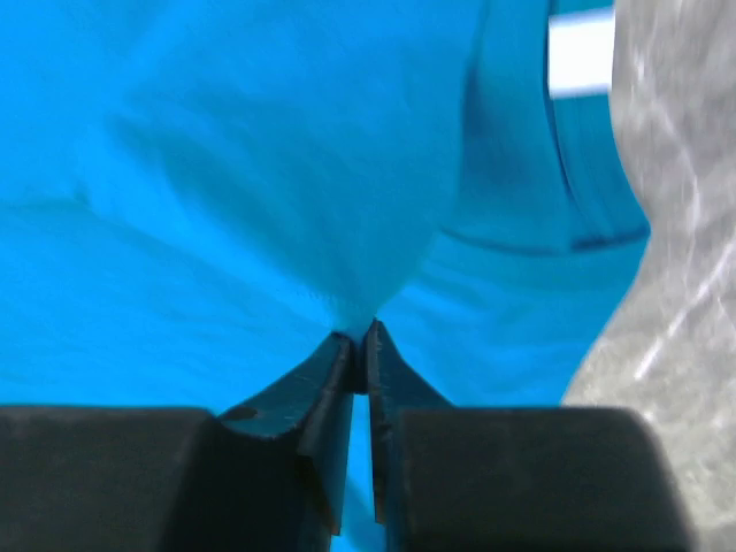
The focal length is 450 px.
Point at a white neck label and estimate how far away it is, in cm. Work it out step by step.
Location: (581, 52)
Edges: (549, 53), (613, 53)
Size in pixels = 613 - 549 = 64 px
Actual size ≈ 2.5 cm
Distance = focal length · actual size / size in pixels = 450 · 2.5 / 64 = 17.6 cm
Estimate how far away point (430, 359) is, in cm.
25.1
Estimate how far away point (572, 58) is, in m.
0.183
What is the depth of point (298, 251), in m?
0.224
